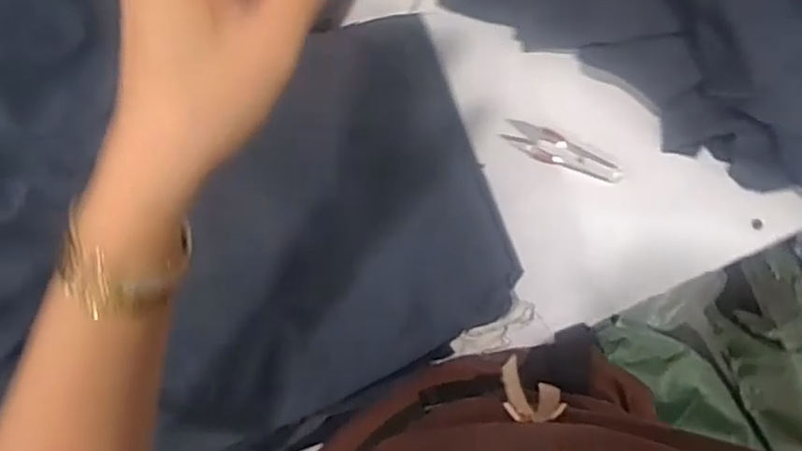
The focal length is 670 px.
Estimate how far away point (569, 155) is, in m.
0.567
